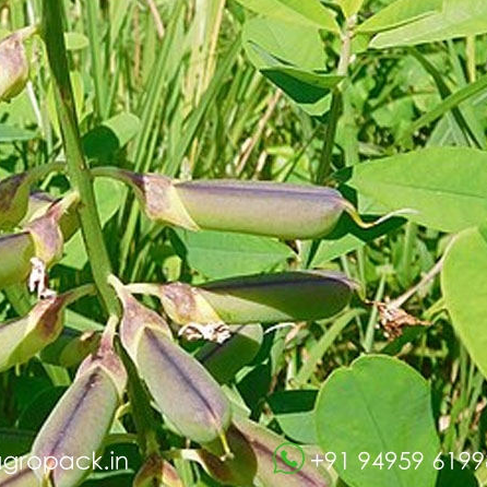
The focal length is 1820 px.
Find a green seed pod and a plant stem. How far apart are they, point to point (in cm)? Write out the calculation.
Green seed pod: pixel (240, 204), depth ≈ 37.5 cm
Plant stem: pixel (335, 102), depth ≈ 42.5 cm
Offset across the image ≈ 3.5 cm
Depth offset = 42.5 - 37.5 = 5.0 cm
Distance = sqrt(offset across the image^2 + depth offset^2) = sqrt(3.5^2 + 5.0^2) = 6.1 cm
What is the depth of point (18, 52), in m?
0.37
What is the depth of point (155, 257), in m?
0.56
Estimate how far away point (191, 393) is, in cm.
35.7
